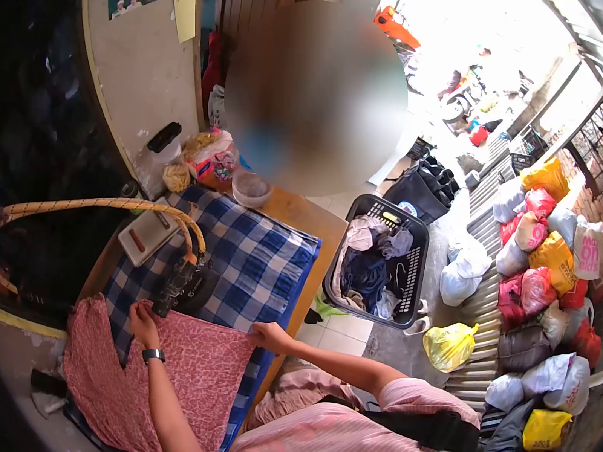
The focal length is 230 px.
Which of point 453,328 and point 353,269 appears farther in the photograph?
point 453,328

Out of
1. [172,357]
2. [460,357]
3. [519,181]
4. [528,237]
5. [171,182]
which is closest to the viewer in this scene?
[172,357]

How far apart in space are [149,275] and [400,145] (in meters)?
1.710

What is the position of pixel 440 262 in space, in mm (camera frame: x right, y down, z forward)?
(1111, 306, 1617)

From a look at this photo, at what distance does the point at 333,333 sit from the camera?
127.0 cm

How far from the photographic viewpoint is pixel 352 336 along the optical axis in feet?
4.142

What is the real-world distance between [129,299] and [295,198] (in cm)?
62.4

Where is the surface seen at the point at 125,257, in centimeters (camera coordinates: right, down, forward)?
(-51.6, 9.6, 53.0)

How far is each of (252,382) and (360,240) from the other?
0.691m

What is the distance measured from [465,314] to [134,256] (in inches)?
79.68

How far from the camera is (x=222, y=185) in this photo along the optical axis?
71.7cm

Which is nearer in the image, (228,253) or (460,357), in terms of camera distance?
(228,253)

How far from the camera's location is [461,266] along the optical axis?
54.10 inches

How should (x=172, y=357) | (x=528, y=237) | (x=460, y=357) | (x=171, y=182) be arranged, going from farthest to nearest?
(x=460, y=357) > (x=528, y=237) > (x=171, y=182) > (x=172, y=357)

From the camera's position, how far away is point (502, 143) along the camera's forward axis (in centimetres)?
169.8

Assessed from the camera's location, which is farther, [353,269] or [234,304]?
[353,269]

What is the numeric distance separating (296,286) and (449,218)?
1829 mm

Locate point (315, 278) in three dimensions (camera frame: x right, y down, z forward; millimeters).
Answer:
(40, 156, 682)

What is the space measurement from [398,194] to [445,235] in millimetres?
657

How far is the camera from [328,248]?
723mm

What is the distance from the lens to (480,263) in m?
1.310

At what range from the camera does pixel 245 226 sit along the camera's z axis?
26.83 inches

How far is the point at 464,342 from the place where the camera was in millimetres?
1050
